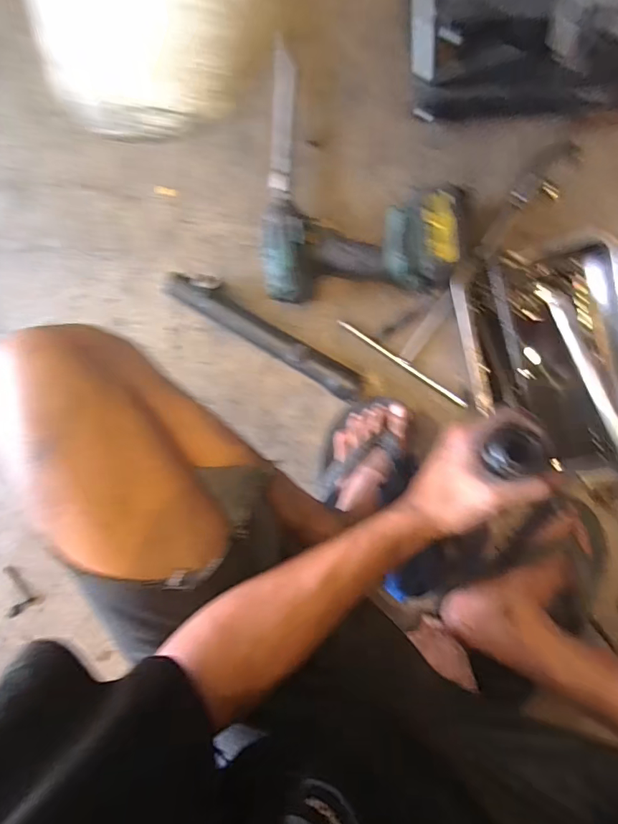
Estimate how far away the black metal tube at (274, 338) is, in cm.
63.0
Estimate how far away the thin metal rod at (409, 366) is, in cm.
63.5
